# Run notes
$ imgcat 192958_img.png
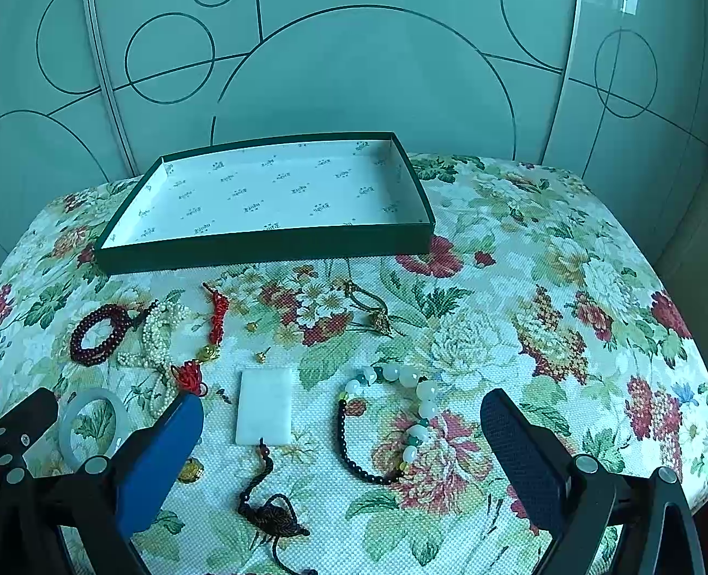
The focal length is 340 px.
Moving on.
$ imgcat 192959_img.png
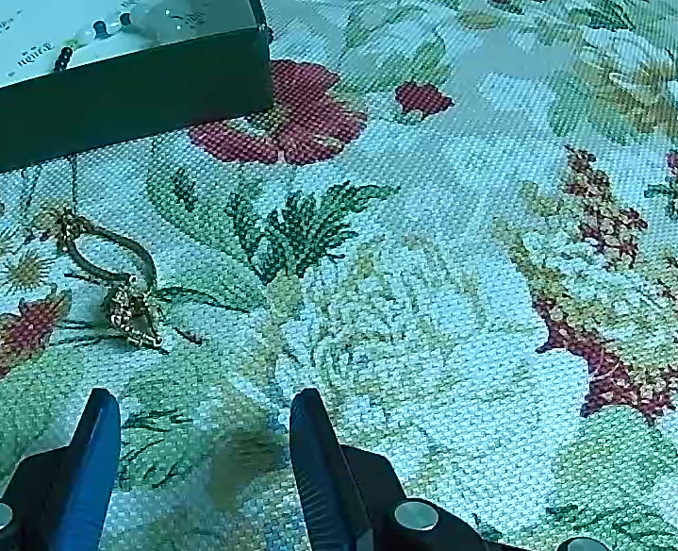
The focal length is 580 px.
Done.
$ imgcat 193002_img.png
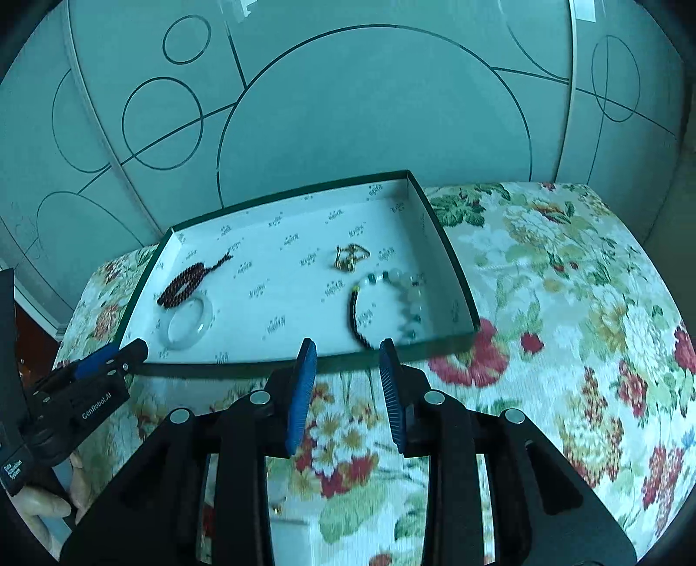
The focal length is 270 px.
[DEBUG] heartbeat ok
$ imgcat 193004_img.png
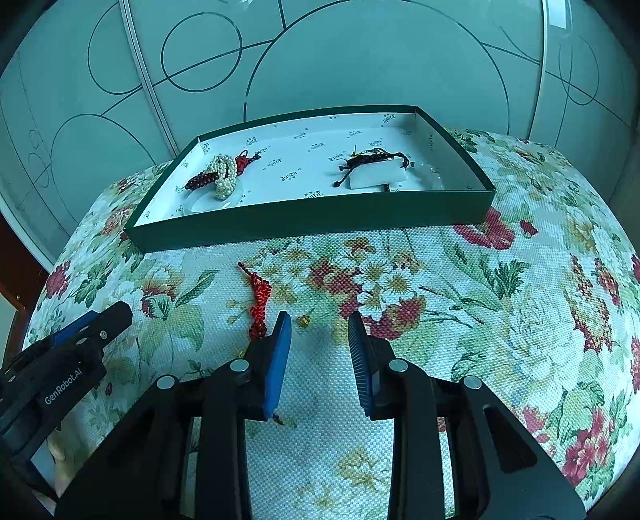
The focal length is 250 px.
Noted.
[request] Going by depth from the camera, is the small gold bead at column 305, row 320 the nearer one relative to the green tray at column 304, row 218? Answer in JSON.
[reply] {"value": true}
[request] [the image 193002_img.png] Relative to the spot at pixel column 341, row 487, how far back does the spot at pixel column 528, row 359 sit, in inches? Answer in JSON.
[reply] {"value_in": 1.2}
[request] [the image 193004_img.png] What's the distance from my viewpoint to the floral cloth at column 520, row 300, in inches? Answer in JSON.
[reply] {"value_in": 5.1}
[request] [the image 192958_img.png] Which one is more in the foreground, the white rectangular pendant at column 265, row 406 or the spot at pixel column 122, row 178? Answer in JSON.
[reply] {"value": "white rectangular pendant at column 265, row 406"}
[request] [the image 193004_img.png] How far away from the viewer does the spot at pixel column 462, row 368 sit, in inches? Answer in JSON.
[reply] {"value_in": 4.4}
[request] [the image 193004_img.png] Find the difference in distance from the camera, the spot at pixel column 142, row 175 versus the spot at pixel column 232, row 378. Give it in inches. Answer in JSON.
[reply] {"value_in": 11.5}
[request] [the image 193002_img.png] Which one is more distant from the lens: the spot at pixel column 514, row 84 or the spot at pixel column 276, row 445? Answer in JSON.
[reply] {"value": "spot at pixel column 514, row 84"}
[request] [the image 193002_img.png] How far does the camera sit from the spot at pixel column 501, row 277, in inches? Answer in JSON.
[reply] {"value_in": 8.5}
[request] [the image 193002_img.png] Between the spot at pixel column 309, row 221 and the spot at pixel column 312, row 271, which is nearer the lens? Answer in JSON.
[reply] {"value": "spot at pixel column 312, row 271"}
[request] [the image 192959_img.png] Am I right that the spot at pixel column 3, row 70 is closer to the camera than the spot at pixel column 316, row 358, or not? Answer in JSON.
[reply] {"value": false}
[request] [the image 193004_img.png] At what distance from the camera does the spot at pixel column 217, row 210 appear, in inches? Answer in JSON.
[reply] {"value_in": 6.7}
